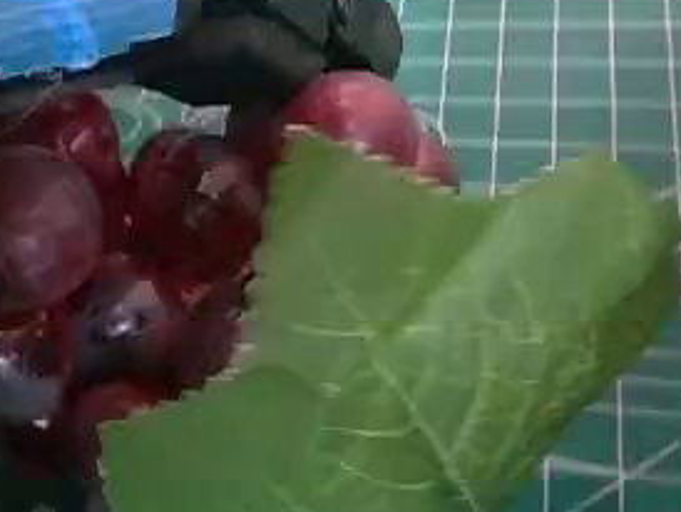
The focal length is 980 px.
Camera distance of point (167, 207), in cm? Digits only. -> 10.9
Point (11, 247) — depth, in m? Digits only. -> 0.095
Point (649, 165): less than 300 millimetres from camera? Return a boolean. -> true
